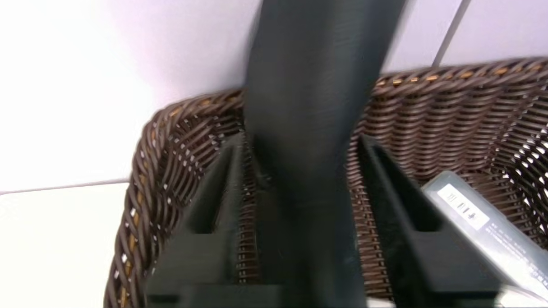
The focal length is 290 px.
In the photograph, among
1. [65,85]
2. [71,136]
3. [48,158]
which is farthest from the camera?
[48,158]

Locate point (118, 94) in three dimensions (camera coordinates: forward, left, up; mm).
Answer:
(181, 97, 37)

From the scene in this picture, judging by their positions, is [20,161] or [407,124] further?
[20,161]

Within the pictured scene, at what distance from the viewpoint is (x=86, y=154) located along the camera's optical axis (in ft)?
0.767

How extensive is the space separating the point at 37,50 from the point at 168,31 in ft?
0.231

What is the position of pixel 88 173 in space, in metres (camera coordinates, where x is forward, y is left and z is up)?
(0.261, 0.167, -0.017)

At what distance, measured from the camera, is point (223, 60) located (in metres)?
0.163

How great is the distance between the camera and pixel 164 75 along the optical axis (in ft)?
0.557

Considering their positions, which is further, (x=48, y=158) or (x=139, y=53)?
(x=48, y=158)

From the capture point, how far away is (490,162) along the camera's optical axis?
231 mm

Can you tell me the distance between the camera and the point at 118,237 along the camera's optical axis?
138 mm

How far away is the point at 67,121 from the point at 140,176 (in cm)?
9.2

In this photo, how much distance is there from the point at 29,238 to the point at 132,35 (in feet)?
0.745

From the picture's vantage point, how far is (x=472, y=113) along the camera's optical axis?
193 mm

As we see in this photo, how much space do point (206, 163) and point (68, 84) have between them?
94 mm

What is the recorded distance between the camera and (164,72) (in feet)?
0.553

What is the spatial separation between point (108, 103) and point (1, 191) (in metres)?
0.194

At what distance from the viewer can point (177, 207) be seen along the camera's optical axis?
0.171 meters

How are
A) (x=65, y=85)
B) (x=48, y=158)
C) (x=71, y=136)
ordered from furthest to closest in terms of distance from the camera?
1. (x=48, y=158)
2. (x=71, y=136)
3. (x=65, y=85)

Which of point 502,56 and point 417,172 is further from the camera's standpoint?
point 417,172

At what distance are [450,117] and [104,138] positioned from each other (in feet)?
0.813

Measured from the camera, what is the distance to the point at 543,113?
19.2 centimetres

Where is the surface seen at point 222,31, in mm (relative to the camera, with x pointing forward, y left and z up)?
(148, 26, 63)
